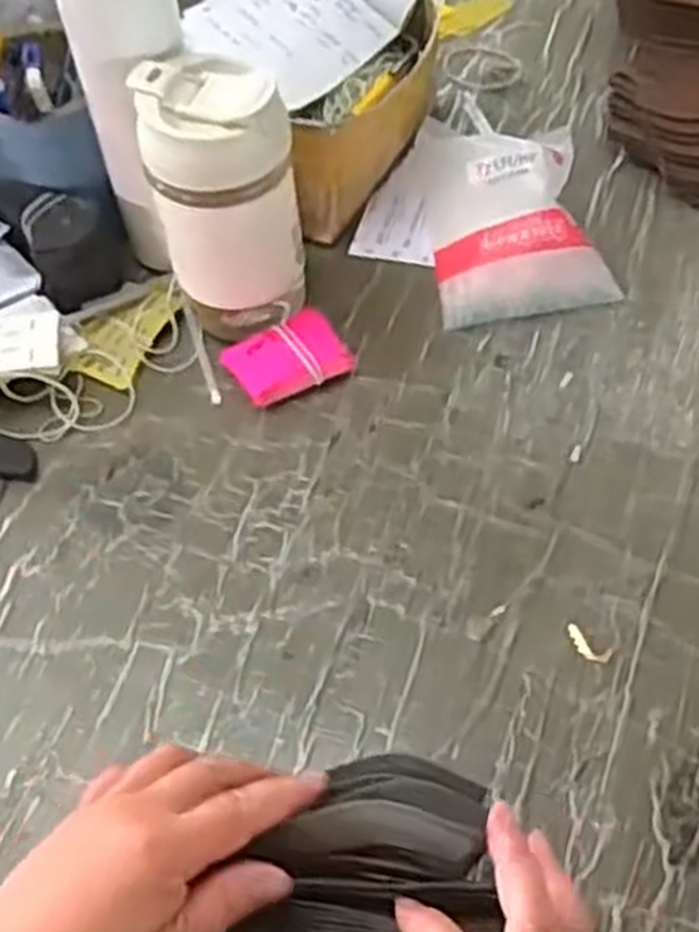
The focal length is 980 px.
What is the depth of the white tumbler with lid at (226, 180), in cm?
58.7
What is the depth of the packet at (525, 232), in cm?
67.2
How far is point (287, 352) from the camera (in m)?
0.60
